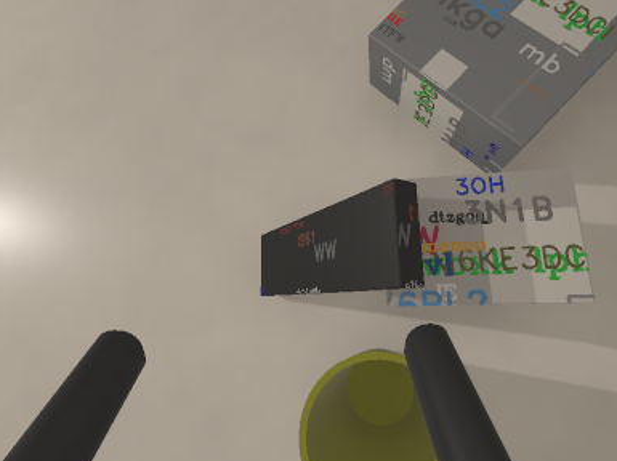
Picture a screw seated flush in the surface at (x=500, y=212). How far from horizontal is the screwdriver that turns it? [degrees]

90

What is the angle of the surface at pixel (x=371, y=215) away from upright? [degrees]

41

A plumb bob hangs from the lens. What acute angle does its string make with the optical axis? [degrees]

16

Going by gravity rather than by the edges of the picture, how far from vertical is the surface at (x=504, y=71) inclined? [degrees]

90

